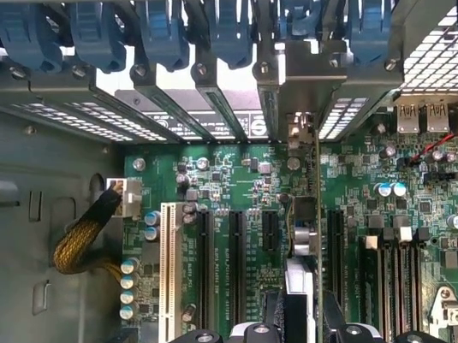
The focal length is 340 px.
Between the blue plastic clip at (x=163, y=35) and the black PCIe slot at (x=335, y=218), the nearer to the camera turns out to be the blue plastic clip.
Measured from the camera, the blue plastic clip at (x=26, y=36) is 0.097 metres away.
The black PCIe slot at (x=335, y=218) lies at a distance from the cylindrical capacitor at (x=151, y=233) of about 0.116 metres.
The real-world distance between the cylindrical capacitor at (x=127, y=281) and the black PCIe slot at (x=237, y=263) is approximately 0.069 metres.
